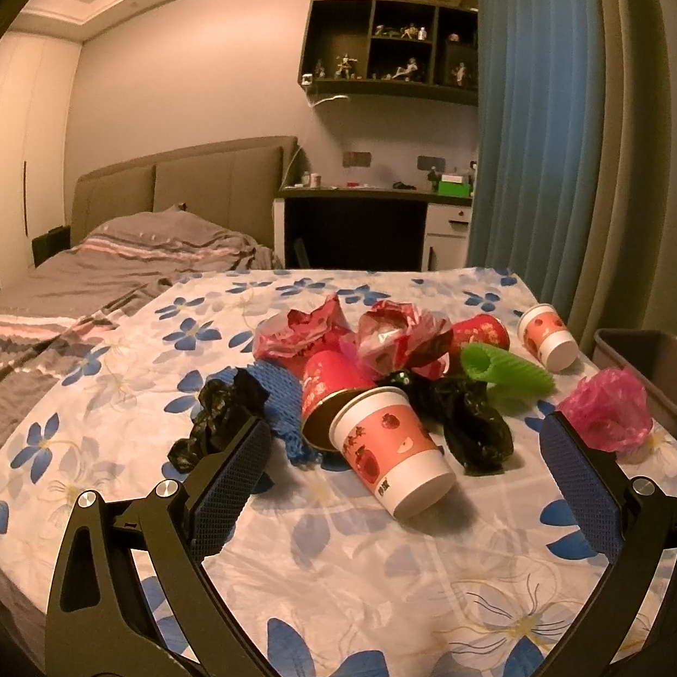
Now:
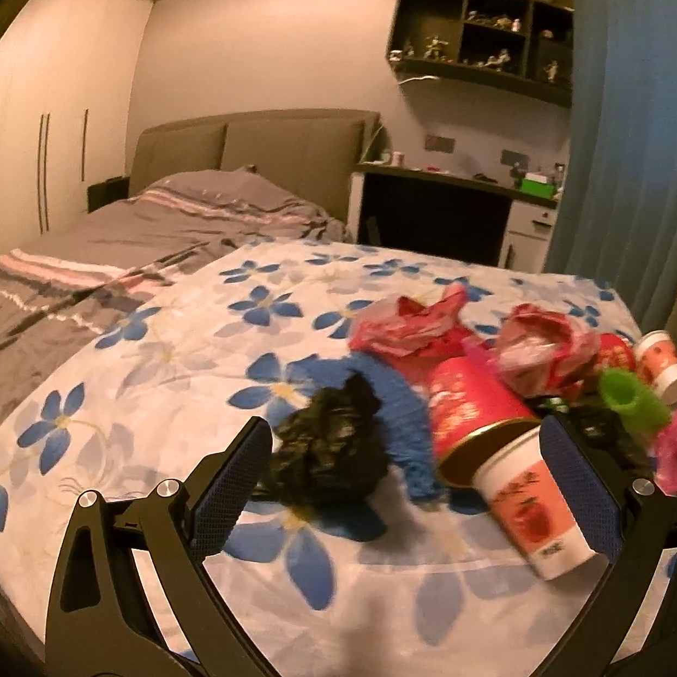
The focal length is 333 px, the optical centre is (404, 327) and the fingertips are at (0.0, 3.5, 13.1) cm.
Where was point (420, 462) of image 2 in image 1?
[294, 432]
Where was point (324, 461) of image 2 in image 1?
[213, 430]
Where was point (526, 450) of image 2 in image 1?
[355, 411]
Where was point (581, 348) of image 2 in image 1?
[413, 329]
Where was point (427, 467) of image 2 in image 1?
[298, 435]
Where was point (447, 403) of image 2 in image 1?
[309, 385]
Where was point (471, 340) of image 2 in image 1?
[346, 337]
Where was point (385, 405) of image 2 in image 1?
[275, 397]
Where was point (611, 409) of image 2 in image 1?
[472, 378]
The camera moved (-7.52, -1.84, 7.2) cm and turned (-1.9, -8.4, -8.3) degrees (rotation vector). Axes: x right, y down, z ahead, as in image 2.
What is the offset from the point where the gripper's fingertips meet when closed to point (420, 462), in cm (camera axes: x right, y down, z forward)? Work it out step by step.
Match in image 1: (294, 432)
Lens distortion: too large to triangulate
Estimated depth ≈ 20.6 cm
Right of the camera ≈ 1.0 cm
Down from the camera ≈ 8.9 cm
From the fingertips = (right, down, depth) − fingertips = (1.0, 8.9, 20.6) − (0.0, 3.5, 13.1) = (1.0, 5.4, 7.5) cm
Between the fingers? no
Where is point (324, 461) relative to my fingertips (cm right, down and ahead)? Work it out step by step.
Match in image 1: (213, 430)
Lens distortion: significant, but it mostly cancels in the depth
Corrected for the turn = (213, 430) rotated by (1.9, 8.4, 8.3) degrees = (264, 388)
Shift in y = 388 − 461 = -73 px
Pixels from centre = 388 − 327 = 61 px
Depth = (focal length × move down − pixels from centre × move ahead) / shift = (333 × (-1.84) − 61 × 7.2) / (-73) = (-612.72 − 439.2) / (-73) = -1051.92 / (-73) = 14.4 cm
Right of the camera ≈ -3.8 cm
Down from the camera ≈ 6.3 cm
From the fingertips = (right, down, depth) − fingertips = (-3.8, 6.3, 14.4) − (0.0, 3.5, 13.1) = (-3.8, 2.8, 1.3) cm
Between the fingers? no
